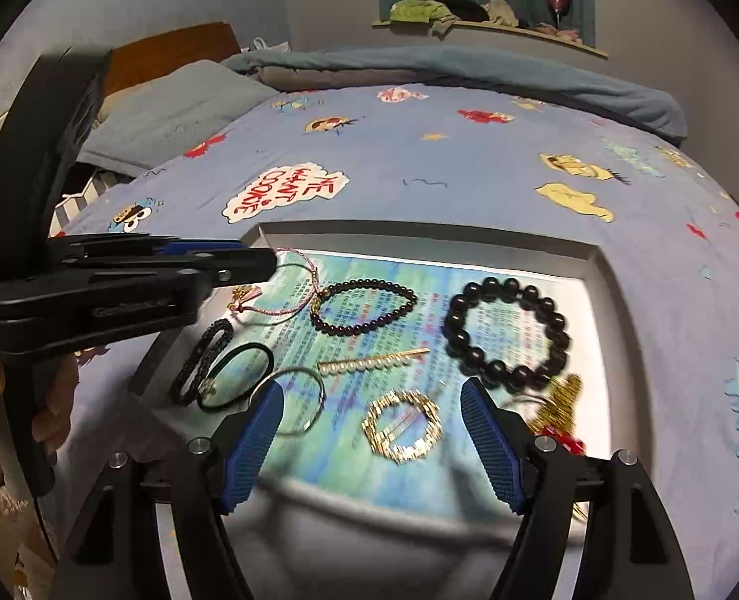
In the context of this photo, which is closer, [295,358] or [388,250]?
[295,358]

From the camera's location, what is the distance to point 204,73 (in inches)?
30.54

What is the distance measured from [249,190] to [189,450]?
0.39 meters

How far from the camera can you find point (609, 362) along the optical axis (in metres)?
0.14

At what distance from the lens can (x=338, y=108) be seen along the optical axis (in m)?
0.67

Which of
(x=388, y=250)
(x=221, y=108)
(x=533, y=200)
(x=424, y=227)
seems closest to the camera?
(x=424, y=227)

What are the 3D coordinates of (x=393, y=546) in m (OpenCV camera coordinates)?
(0.011, 0.113, 0.106)

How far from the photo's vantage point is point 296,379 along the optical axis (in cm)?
17.9

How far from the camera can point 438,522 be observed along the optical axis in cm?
11.1

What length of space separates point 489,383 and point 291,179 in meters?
0.35

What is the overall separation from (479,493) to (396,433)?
54 millimetres

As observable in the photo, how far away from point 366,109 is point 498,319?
2.106ft

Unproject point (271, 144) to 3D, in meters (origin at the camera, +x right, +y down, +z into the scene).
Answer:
(-0.192, -0.309, 0.525)

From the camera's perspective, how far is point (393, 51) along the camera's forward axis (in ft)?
2.67

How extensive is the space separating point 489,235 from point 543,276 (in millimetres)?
53

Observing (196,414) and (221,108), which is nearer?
(196,414)

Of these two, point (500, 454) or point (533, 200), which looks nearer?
point (500, 454)

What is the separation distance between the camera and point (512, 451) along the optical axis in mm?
70

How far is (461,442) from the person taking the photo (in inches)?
5.49

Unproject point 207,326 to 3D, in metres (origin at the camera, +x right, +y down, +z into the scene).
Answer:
(-0.128, 0.020, 0.217)

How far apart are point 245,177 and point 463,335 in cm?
40.6

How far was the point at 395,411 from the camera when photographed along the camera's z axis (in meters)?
0.16

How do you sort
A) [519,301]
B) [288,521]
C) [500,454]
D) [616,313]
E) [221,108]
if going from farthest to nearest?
[221,108], [519,301], [616,313], [288,521], [500,454]
